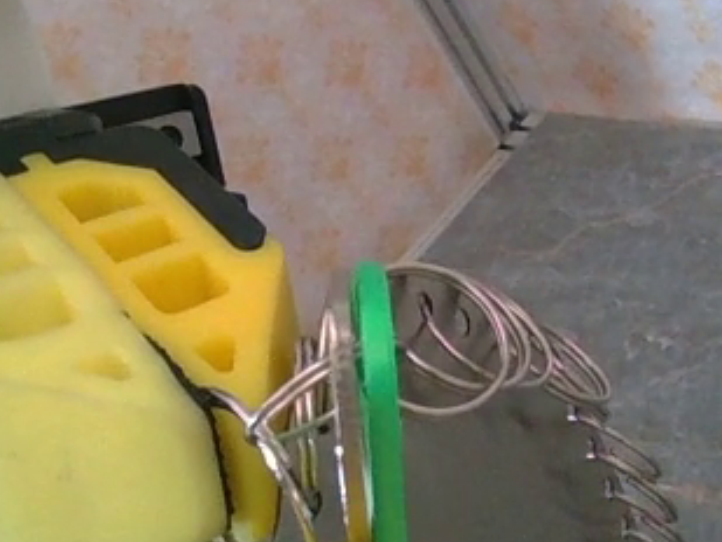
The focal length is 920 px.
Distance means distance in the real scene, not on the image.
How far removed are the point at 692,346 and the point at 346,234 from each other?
0.41 metres

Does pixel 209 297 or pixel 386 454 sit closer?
pixel 386 454

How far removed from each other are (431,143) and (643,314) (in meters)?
0.38

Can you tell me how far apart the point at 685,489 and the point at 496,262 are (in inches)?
12.01

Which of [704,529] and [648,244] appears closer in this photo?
[704,529]

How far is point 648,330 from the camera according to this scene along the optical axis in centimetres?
65.3

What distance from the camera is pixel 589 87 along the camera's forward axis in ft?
2.88

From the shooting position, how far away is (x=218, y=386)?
3.90 inches

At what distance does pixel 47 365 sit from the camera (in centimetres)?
9.7

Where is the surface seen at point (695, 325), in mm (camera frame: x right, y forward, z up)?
(236, 632, -39)

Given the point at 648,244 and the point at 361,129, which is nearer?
the point at 648,244

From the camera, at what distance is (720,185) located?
0.72 m

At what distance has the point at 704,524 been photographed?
526 millimetres

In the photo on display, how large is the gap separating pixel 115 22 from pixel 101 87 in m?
0.06

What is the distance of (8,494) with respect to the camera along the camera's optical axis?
98 mm

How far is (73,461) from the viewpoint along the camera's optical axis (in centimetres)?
9.6

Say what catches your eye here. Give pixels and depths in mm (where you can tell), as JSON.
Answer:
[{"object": "ring", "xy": [632, 508]}, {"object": "key", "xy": [372, 402], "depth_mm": 78}]

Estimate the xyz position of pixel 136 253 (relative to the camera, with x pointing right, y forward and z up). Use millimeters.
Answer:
(-29, 122, 2)
